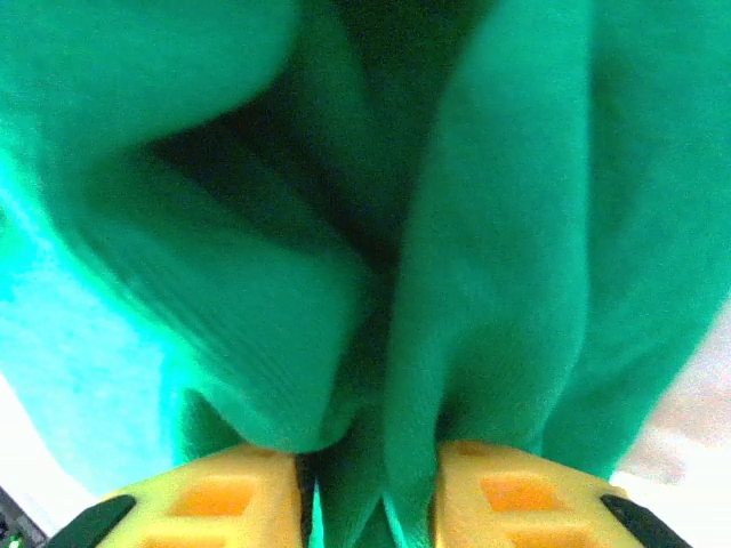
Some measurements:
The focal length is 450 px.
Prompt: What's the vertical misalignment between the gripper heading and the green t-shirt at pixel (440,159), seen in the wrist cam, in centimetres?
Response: up: 5.8 cm

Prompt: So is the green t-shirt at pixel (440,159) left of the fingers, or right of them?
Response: right

